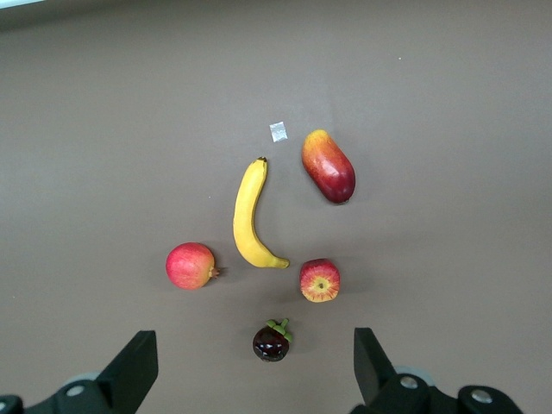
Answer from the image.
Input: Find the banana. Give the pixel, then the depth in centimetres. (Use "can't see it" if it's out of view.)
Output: (248, 216), 54.8 cm
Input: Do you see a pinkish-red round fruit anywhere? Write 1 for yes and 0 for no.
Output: 1
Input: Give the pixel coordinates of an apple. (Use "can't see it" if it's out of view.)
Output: (321, 279)
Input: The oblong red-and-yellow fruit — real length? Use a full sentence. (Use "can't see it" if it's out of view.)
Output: The true length of the oblong red-and-yellow fruit, not its pixel size, is 11.5 cm.
